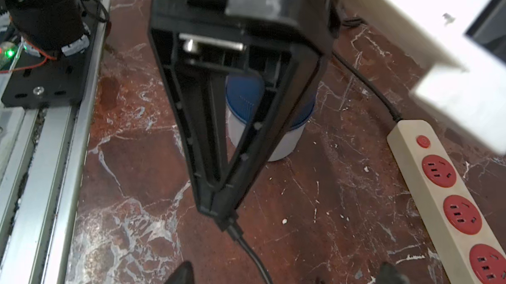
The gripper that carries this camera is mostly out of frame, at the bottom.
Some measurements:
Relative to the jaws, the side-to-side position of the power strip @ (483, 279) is 17 centimetres to the right.
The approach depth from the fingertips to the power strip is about 9 centimetres.
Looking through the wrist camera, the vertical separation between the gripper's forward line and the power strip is 14 centimetres down.
